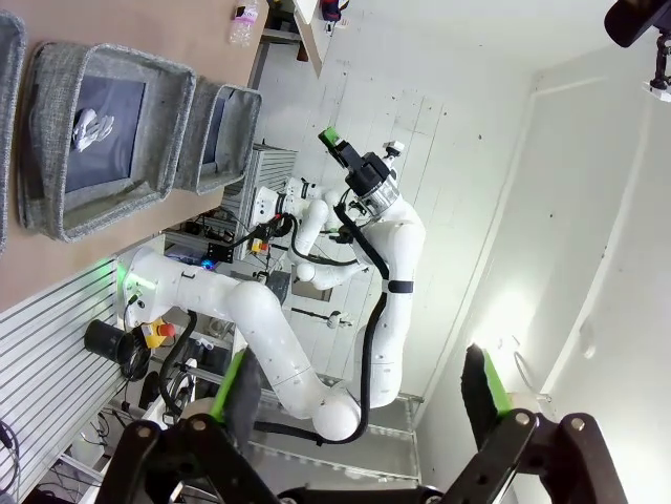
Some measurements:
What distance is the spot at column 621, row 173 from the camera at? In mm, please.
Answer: 1760 millimetres
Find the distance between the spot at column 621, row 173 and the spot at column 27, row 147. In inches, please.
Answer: 98.4 inches
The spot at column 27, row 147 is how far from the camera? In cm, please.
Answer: 29.4 centimetres
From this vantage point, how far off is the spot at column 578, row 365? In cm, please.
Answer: 180.1 centimetres
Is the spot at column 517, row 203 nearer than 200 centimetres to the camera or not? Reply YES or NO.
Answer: NO
